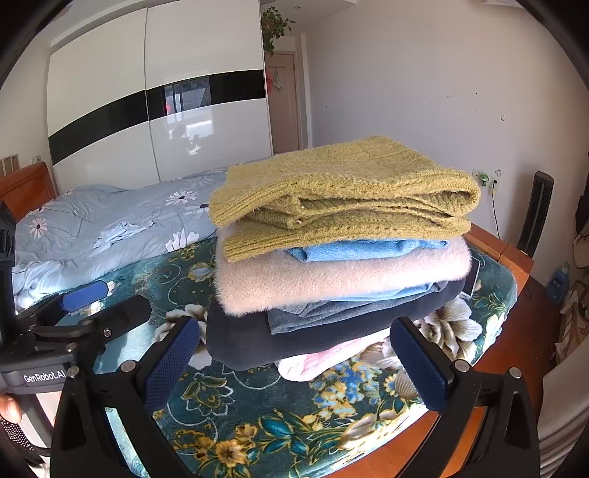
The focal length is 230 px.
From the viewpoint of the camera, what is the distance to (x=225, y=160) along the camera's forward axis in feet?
5.839

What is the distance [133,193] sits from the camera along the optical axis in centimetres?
121.8

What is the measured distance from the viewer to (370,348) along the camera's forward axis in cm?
31.7

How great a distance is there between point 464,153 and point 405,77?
2.832 ft

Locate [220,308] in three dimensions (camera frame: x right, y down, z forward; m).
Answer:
(-0.104, 0.078, 0.302)

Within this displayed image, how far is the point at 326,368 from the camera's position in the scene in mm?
281

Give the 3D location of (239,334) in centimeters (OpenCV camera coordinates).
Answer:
(-6.9, 10.3, 26.8)

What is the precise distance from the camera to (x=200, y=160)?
1.686m

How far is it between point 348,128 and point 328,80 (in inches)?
31.54

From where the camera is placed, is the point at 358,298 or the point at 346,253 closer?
the point at 346,253

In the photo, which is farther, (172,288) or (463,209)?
(172,288)

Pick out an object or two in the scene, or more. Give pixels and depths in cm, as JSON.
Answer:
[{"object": "dark navy garment", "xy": [280, 342], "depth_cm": 26.0}, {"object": "fluffy cream sweater", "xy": [331, 276], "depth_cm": 21.0}, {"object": "olive knit sweater", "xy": [342, 191], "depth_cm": 16.6}]

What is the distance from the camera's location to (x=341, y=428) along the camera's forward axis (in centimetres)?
22.0

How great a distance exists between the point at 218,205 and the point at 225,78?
6.383 ft

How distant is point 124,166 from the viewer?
1382mm

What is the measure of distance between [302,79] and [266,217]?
364.5cm

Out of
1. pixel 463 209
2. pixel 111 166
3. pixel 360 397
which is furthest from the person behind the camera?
pixel 111 166

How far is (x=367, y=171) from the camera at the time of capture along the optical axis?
21.8 cm
